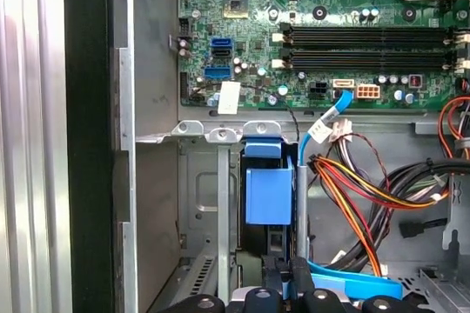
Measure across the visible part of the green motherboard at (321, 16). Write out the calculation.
True size ≈ 24.4 cm
Edges: (179, 15), (468, 18)
Size in pixels = √((468 − 179)² + (18 − 15)²) = 289 px
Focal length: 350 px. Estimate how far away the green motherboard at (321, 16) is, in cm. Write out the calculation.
Depth = focal length × true size / size in pixels = 350 × 24.4 / 289 = 29.6 cm
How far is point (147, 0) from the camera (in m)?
0.232
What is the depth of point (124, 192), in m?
0.152
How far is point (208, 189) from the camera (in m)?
0.317
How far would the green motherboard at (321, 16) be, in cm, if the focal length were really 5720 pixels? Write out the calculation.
Depth = focal length × true size / size in pixels = 5720 × 24.4 / 289 = 482.9 cm
